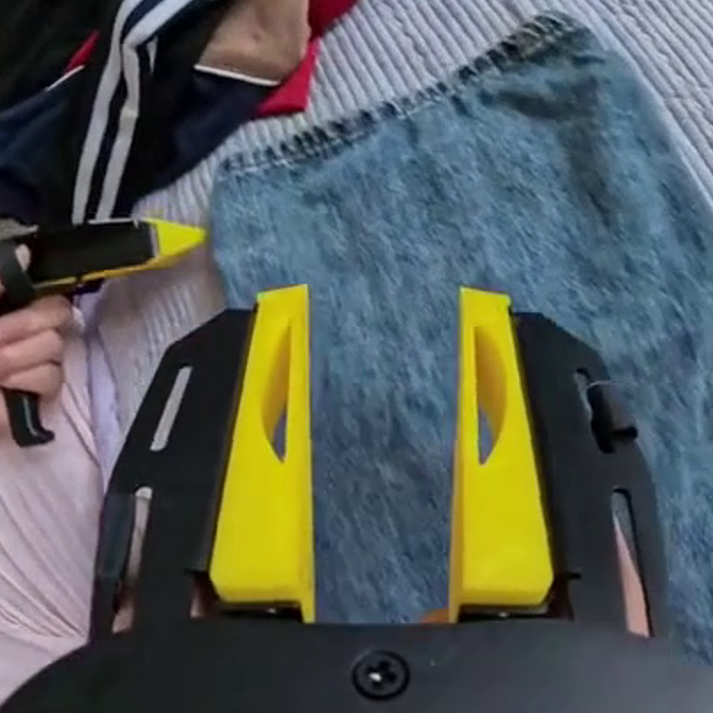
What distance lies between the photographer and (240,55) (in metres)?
0.279

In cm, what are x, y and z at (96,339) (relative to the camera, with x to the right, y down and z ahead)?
(-20.5, -0.9, 36.0)

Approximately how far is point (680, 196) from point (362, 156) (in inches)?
7.03

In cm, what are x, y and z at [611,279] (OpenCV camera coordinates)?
(12.4, -3.5, 21.8)

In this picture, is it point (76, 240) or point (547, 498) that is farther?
point (76, 240)

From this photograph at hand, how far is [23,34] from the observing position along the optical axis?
31.5 cm

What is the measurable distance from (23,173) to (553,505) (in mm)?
447

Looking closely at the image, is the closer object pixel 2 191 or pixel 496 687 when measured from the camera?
pixel 496 687

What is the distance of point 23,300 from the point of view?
242mm

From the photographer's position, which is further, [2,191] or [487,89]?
[2,191]

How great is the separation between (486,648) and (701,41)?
33.6 centimetres

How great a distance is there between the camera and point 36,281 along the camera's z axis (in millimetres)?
239

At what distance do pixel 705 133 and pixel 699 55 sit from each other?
0.182 ft

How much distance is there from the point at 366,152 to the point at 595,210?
0.134 meters

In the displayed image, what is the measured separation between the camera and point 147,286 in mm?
338

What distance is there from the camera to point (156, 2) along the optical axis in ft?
0.766

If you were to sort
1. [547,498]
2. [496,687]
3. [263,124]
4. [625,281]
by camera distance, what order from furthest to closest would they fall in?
[263,124] > [625,281] > [547,498] > [496,687]

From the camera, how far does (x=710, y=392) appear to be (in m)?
0.201

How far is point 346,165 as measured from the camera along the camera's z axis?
0.901 feet

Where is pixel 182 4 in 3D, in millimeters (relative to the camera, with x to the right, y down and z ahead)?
(-110, -207, 239)

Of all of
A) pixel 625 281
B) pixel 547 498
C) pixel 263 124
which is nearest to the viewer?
pixel 547 498

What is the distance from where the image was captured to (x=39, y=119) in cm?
33.0

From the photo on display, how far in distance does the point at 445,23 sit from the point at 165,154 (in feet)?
0.709
